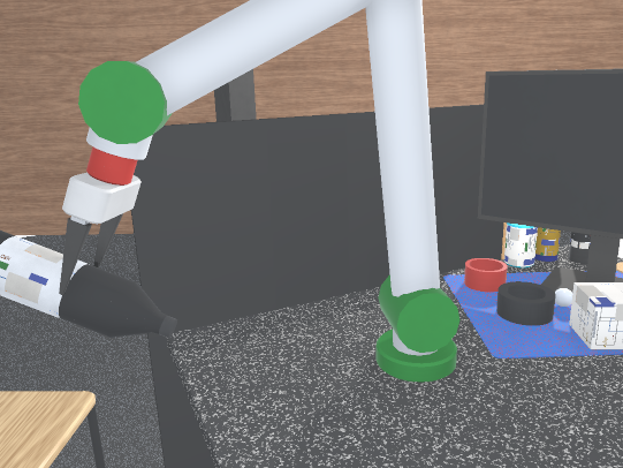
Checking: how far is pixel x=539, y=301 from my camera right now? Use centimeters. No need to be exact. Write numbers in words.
one hundred three centimetres

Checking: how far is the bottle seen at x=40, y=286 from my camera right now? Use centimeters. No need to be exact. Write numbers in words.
seventy-seven centimetres

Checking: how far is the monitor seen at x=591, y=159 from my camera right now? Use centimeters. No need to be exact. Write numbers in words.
one hundred twelve centimetres

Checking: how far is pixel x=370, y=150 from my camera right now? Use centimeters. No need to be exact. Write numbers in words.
one hundred forty-nine centimetres

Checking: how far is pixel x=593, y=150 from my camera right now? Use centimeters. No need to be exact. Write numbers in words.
one hundred eleven centimetres

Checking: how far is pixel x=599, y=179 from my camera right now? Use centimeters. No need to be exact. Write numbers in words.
one hundred twelve centimetres

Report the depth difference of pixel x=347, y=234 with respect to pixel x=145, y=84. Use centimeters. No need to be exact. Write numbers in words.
eighty-five centimetres

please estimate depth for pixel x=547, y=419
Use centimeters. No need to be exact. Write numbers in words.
seventy-seven centimetres

